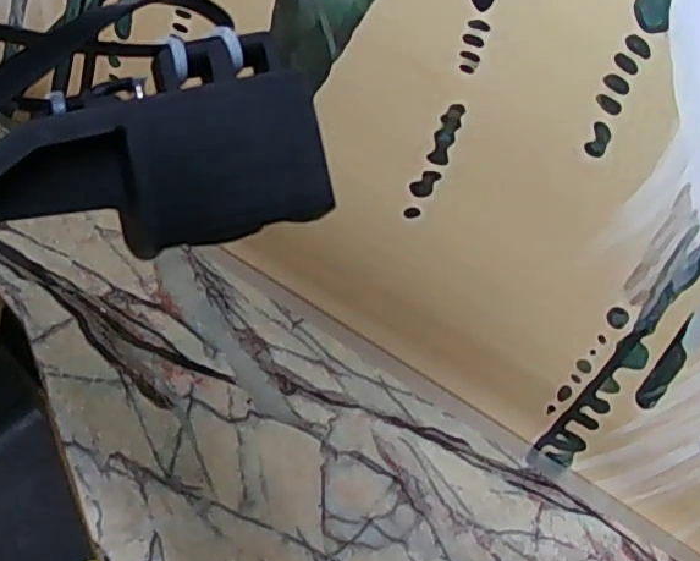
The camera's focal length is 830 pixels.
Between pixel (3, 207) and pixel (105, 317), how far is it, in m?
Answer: 0.334 metres
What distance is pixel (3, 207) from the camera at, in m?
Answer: 0.151 metres
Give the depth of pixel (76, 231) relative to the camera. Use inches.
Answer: 20.5 inches
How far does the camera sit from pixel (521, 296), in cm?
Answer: 50.2 centimetres
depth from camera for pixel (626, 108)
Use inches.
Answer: 16.7 inches
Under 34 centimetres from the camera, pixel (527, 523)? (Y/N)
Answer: N
